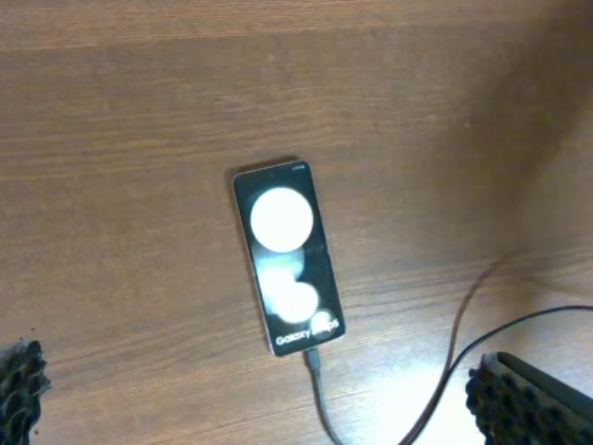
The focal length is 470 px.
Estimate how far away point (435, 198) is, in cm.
45.4
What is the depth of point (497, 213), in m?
0.471
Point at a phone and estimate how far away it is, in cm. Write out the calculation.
Pixel: (274, 188)
Opposite edges: (269, 167), (309, 346)
Span in pixels = √((309 − 269)² + (346 − 167)²) = 183 px
True span ≈ 16.3 cm
Depth = focal length × true span / span in pixels = 470 × 16.3 / 183 = 41.9 cm
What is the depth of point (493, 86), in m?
0.472
